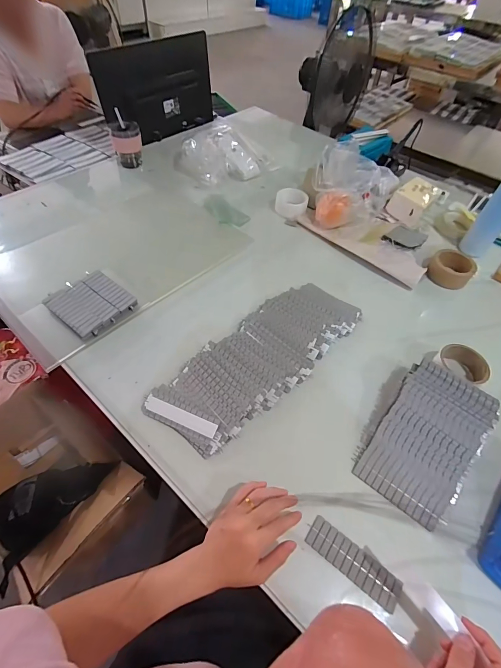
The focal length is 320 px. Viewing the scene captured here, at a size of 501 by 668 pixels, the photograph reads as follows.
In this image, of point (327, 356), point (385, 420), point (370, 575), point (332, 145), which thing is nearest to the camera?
point (370, 575)

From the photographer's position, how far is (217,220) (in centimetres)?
86.5

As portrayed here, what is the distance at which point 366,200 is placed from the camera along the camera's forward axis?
34.83 inches

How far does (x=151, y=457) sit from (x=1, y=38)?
171.9cm

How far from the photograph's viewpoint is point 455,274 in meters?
0.763

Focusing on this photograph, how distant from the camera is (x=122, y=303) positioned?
0.631 metres

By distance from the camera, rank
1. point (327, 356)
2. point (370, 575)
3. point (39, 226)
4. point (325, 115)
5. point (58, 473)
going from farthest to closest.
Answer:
point (325, 115) → point (39, 226) → point (58, 473) → point (327, 356) → point (370, 575)

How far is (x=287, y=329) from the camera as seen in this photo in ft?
2.057

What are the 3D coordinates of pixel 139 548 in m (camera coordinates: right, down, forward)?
(-0.353, 0.679, 1.022)

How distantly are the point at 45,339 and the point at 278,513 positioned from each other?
0.496 meters

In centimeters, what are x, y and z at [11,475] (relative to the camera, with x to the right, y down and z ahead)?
(-61.1, 36.1, 82.3)

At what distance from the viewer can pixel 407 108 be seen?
175.1cm

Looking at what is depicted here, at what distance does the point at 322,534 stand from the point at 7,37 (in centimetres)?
195.1

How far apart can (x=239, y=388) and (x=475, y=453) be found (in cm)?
38.1

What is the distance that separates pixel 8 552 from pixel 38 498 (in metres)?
0.108

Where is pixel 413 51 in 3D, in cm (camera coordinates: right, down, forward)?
(68.4, -119.0, 135.6)

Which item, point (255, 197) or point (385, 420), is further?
point (255, 197)

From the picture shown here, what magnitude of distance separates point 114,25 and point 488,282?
7.444ft

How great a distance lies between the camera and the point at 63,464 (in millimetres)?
807

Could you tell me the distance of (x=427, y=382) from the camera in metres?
0.538

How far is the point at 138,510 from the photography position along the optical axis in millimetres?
1005

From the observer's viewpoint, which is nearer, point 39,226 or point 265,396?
point 265,396

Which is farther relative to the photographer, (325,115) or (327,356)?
(325,115)
